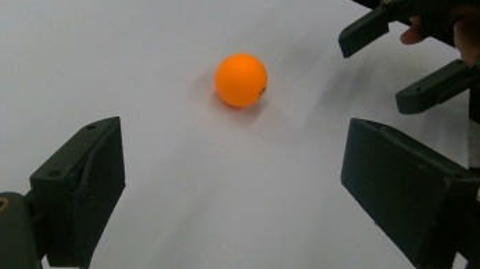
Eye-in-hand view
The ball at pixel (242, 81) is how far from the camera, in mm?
approx. 215 mm

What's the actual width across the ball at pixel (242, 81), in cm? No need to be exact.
approx. 4 cm

